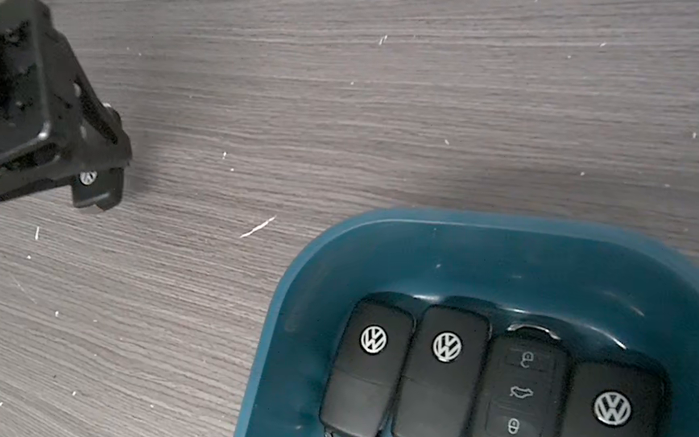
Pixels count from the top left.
### How far from the camera would you say point x=612, y=63 is?
A: 29 centimeters
B: 16 centimeters
C: 9 centimeters
A

### I'd like the distance from the camera to point x=109, y=16.
A: 94 centimeters
B: 11 centimeters
C: 45 centimeters
D: 22 centimeters
C

### Which object, point x=253, y=400 or point x=155, y=168, has more distance to the camera?
A: point x=253, y=400
B: point x=155, y=168
B

### How far does point x=549, y=430 lie from the point of view of this shot?
A: 11 centimeters
B: 22 centimeters
B

